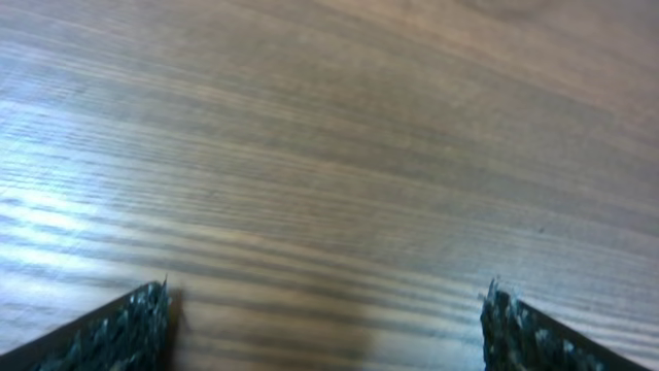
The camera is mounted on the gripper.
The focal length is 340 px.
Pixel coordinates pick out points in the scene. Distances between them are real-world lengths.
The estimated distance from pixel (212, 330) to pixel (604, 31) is 320 mm.
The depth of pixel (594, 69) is 223 mm.
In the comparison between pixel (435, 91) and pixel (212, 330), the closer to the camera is pixel (212, 330).
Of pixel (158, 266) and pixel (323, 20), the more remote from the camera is pixel (323, 20).
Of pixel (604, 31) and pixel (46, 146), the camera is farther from pixel (604, 31).
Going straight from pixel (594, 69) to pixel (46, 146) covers 300 mm.
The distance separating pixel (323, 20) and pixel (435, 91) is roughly 64 mm.
